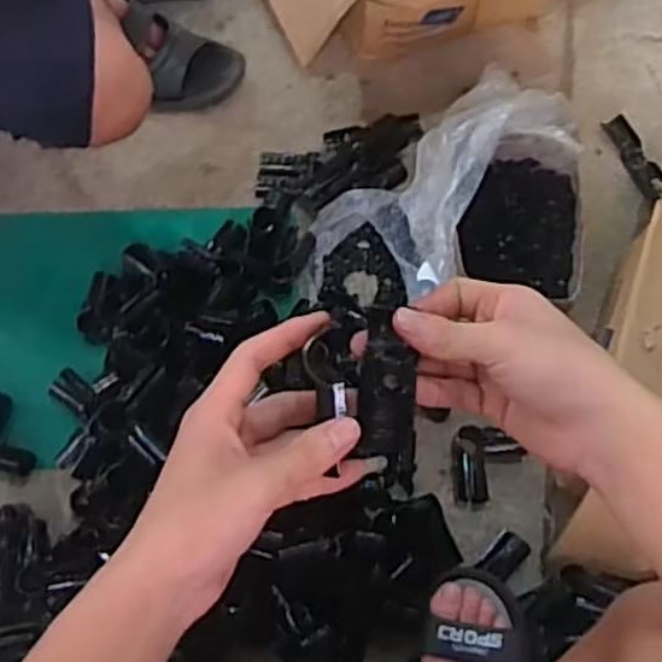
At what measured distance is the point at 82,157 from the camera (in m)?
1.042

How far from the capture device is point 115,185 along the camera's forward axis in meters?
1.036

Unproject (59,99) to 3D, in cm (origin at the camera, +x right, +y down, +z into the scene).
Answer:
(-22.0, -18.8, 66.7)

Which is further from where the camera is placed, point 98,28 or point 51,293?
point 51,293

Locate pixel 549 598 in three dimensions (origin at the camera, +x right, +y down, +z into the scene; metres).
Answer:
(0.222, 0.272, 0.836)

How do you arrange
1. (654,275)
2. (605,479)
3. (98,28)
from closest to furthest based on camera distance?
1. (605,479)
2. (98,28)
3. (654,275)

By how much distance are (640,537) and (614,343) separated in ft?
1.482

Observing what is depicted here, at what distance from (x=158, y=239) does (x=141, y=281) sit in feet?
0.363

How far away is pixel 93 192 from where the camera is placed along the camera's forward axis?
1.033m

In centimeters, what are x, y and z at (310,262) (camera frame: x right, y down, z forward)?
(-2.5, -8.2, 98.4)

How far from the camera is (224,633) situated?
0.821 m

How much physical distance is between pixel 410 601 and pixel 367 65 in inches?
26.14

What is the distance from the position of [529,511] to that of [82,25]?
2.153 ft

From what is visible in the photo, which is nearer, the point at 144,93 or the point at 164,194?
the point at 144,93

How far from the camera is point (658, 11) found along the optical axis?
115.0cm

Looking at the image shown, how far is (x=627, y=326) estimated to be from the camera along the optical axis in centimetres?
83.6

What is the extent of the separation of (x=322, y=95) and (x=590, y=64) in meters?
0.367

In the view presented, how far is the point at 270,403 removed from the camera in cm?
45.9

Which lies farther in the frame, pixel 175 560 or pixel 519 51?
pixel 519 51

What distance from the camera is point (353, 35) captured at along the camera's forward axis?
1076 millimetres

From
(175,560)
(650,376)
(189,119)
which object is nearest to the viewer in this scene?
(175,560)

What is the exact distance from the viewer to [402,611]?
0.848 m

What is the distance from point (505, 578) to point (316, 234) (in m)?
0.444
